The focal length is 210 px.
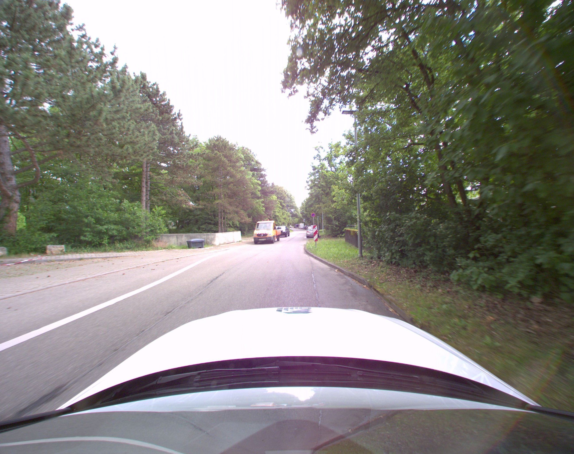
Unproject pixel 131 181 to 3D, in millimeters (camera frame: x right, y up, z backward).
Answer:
(-20054, 5552, -27061)

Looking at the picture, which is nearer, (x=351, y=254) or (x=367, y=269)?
(x=367, y=269)

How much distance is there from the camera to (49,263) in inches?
387

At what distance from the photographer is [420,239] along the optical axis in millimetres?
5564

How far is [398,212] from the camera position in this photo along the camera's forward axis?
264 inches

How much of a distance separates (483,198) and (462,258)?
8.63 ft

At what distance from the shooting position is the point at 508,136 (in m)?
2.24

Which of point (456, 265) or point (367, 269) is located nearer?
point (456, 265)

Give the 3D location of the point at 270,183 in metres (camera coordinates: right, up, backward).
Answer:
(-3.81, 7.64, -39.11)

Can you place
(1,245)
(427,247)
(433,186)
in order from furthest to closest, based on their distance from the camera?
(1,245)
(427,247)
(433,186)

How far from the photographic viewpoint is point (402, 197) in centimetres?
643

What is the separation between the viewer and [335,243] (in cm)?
1437

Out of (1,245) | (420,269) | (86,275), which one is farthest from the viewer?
(1,245)

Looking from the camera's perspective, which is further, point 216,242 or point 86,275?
point 216,242

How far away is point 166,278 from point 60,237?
11.6 meters

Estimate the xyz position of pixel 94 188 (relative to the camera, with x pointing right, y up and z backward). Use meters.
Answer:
(-13.40, 2.46, -14.63)

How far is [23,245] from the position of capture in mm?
11364

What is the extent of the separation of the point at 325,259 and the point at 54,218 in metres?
17.5

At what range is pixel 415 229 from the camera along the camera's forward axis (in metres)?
5.40

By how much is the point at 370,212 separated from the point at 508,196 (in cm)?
547

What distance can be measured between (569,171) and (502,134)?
65 cm

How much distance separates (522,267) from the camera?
316cm

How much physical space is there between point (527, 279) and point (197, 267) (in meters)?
9.34
